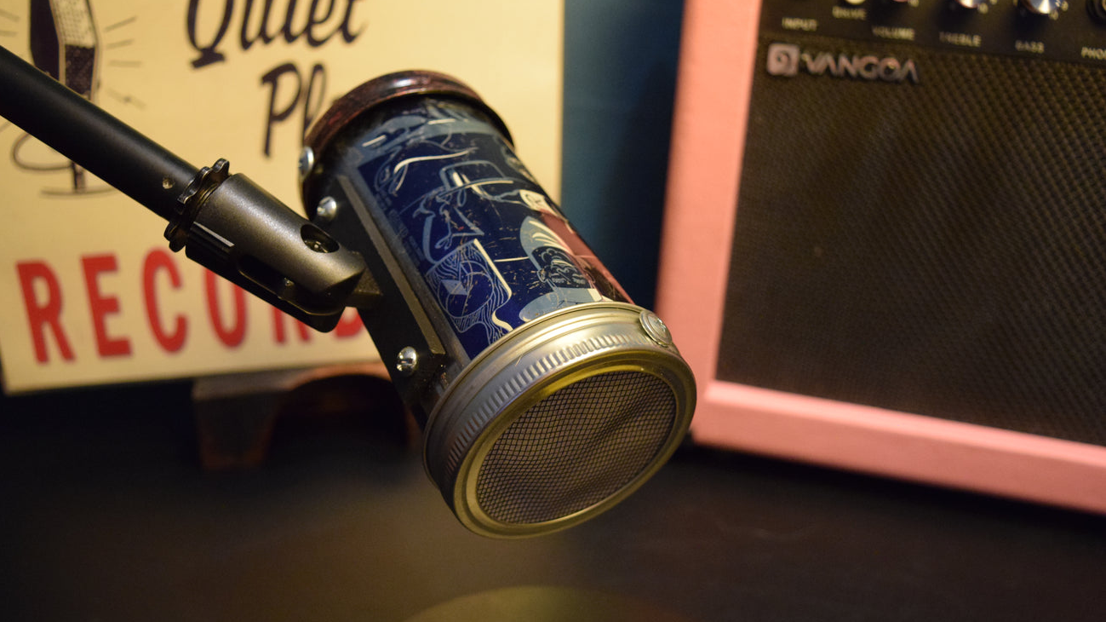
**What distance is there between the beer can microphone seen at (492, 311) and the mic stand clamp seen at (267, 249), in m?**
That's roughly 0.067 meters.

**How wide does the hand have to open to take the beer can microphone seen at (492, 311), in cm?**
Best guess: 6.9 centimeters.

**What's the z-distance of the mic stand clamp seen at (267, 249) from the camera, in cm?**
Its depth is about 35.0 centimeters.

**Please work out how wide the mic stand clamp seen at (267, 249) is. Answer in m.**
Close to 0.026 meters.

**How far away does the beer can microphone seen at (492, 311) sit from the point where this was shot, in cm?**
34.7 centimeters, roughly.

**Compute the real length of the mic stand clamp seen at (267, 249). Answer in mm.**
Somewhere around 61 millimeters.

